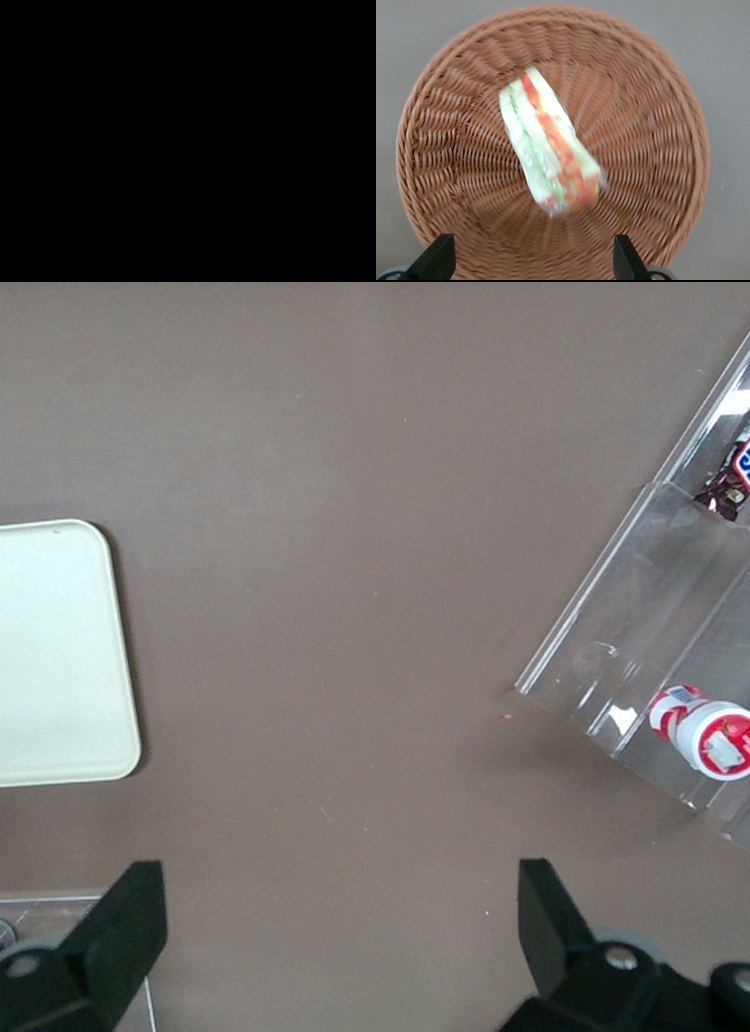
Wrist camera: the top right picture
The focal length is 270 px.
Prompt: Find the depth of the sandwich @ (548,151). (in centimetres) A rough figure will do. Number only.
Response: 18

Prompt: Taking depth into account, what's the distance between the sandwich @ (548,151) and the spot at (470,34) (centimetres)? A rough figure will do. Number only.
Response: 14

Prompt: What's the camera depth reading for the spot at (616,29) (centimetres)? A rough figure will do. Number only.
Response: 24

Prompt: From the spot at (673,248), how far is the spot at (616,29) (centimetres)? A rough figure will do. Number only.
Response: 21

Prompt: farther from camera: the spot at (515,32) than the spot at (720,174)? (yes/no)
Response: no

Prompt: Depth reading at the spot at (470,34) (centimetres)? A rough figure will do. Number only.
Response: 24

